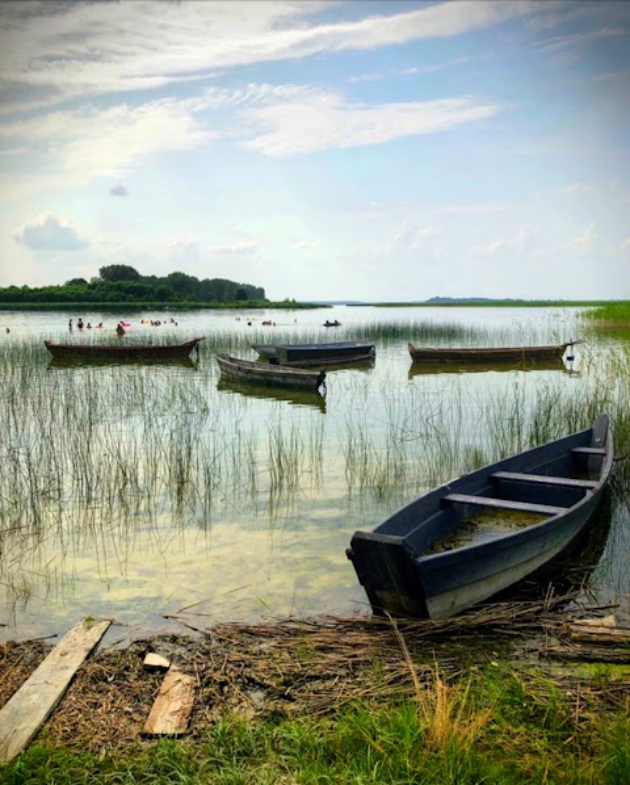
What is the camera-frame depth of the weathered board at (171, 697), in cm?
361.5
